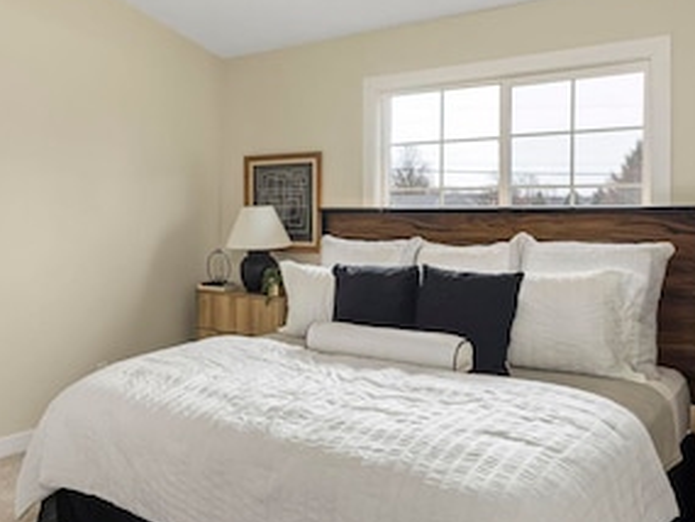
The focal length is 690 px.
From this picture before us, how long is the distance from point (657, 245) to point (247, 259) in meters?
2.32

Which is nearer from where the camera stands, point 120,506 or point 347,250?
point 120,506

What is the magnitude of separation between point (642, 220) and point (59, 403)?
275 cm

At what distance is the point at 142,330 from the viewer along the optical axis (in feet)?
14.6

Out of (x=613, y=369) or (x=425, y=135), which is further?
(x=425, y=135)

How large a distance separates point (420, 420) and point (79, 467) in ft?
4.18

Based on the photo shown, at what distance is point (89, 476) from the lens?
96.4 inches

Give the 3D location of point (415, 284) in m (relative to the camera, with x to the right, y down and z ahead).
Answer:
(0.29, 0.10, 3.25)

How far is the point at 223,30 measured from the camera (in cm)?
445

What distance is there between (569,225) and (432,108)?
1.07 m

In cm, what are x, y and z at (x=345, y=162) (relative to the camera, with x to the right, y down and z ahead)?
(-4, -64, 441)

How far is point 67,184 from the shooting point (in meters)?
3.86

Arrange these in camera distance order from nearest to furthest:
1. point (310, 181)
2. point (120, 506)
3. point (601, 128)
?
point (120, 506), point (601, 128), point (310, 181)

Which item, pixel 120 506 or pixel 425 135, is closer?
pixel 120 506

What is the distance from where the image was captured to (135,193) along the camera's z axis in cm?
430

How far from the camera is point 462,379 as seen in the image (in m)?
2.76

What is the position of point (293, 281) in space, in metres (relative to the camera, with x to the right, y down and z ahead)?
(-0.30, 0.10, 3.62)

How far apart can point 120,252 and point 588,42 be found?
2918mm

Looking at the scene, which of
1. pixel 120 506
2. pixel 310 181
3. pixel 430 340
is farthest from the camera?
pixel 310 181

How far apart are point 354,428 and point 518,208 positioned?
207cm

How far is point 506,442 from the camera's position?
2.01 metres

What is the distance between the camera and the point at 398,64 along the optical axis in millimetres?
4176

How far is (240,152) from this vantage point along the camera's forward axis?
491 centimetres
